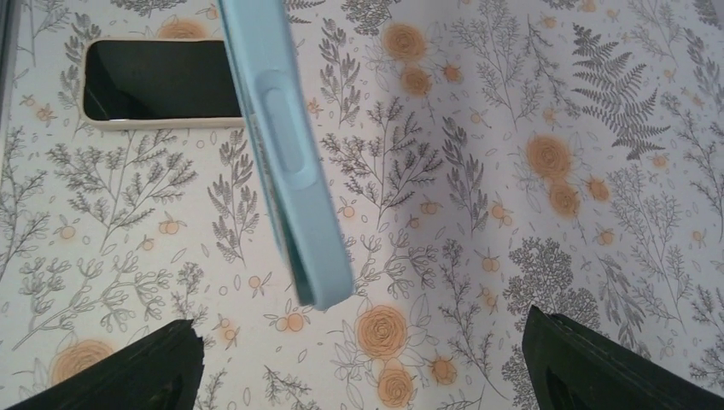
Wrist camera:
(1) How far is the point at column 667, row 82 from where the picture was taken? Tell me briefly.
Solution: Looks like 15.2 in.
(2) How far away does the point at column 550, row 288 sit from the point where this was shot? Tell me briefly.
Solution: 12.2 in from the camera.
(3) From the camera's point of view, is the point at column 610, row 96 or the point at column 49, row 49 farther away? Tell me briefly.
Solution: The point at column 610, row 96 is further.
